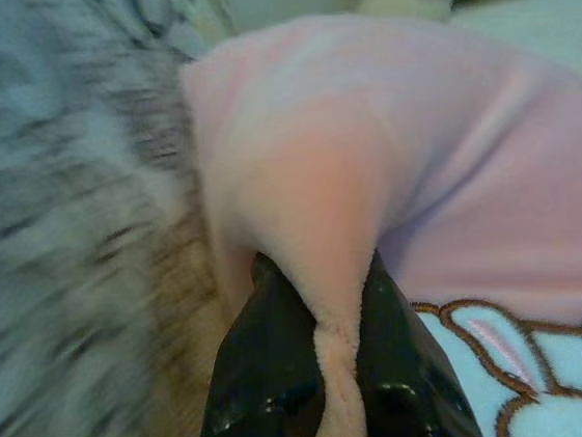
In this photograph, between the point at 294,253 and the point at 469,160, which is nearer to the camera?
the point at 294,253

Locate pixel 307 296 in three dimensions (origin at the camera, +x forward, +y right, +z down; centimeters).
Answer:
(6.6, 0.2, 1.2)

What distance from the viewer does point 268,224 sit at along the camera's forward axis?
0.071m

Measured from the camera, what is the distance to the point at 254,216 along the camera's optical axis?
74 millimetres

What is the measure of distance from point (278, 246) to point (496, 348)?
0.229 ft

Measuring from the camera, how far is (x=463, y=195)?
0.376 feet

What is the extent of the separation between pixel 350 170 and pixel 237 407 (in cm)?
4.3

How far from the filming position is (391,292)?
0.219 ft

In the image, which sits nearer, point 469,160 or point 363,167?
point 363,167

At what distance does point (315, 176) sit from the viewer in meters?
0.074

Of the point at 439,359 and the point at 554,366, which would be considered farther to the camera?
the point at 554,366

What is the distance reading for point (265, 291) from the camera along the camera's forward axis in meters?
0.066

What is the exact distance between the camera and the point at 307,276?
0.217 ft

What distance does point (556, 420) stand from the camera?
0.303ft

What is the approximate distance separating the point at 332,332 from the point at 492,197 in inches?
3.06

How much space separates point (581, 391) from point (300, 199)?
0.268ft

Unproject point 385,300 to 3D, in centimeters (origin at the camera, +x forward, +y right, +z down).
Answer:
(6.6, 1.5, 1.3)

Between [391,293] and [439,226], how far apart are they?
0.053 m

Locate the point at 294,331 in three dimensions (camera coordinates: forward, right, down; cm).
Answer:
(6.3, 0.0, 1.7)

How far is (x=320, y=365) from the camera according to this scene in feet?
0.200
